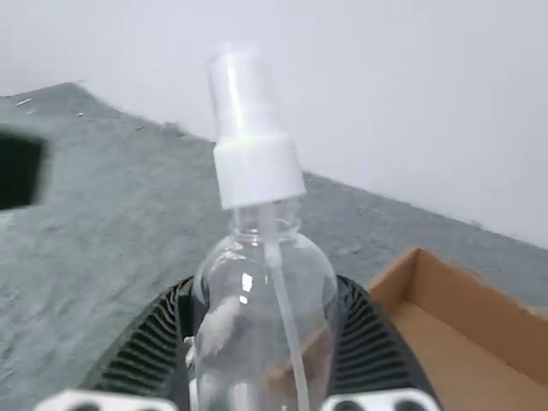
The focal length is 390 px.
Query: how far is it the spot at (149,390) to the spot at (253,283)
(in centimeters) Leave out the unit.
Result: 3.5
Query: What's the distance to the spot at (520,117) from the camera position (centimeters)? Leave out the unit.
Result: 36.2
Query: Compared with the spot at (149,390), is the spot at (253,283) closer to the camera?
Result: Nope.
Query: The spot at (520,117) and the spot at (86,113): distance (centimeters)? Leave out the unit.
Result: 54.3
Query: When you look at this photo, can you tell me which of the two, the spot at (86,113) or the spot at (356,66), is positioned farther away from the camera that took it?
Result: spot at (86,113)
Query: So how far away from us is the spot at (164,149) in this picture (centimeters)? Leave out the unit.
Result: 48.6
